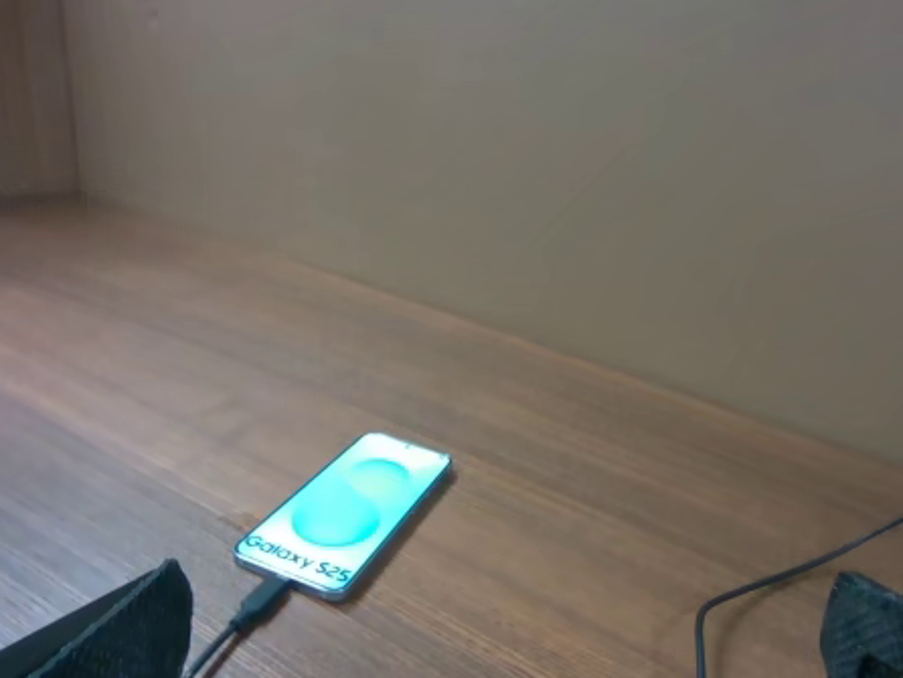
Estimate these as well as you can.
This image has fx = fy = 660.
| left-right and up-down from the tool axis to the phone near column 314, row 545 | left by 4.3 inches / down by 6.8 inches |
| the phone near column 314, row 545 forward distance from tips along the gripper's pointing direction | 8.5 inches |
